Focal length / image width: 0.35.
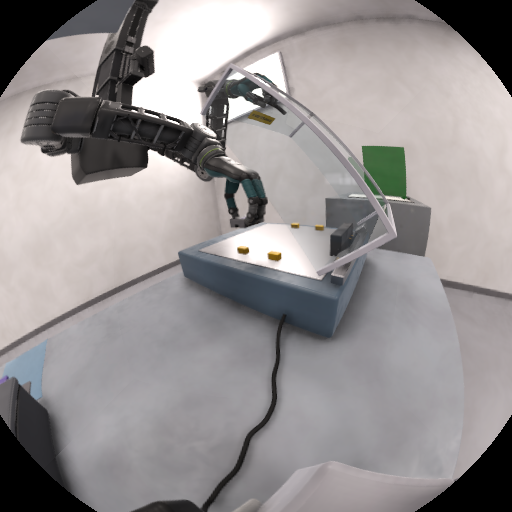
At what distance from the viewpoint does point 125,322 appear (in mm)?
314

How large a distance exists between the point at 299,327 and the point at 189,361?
0.591 ft

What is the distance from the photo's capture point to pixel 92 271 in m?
1.632

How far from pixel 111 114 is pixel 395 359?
0.576 meters

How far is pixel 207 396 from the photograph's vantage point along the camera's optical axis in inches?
6.87

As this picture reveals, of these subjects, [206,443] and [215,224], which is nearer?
[206,443]

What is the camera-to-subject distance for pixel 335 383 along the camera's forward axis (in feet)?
0.564

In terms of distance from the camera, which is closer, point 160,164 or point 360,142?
point 360,142

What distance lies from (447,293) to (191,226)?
3525 millimetres

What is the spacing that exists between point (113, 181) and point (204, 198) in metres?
1.507

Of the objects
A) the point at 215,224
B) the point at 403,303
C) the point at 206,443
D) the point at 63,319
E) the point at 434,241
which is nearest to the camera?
the point at 206,443

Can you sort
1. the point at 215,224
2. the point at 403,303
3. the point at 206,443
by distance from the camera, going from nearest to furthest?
the point at 206,443 → the point at 403,303 → the point at 215,224

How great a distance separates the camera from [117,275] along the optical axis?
6.301ft

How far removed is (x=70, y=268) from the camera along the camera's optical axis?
1.381 m

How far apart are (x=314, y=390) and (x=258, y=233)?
0.432 meters

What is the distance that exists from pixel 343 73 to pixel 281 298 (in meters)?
2.354

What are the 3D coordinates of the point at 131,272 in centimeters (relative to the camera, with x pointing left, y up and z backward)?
(170.8, -22.6, -208.1)

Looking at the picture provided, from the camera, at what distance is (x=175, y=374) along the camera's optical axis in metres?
0.205

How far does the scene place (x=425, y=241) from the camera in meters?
0.475

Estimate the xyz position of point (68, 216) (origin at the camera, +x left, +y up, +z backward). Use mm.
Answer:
(2217, 467, -1284)

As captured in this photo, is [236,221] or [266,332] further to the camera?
[236,221]

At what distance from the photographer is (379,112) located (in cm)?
108.7

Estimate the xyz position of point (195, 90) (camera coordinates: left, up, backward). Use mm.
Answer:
(1058, 2894, -2109)
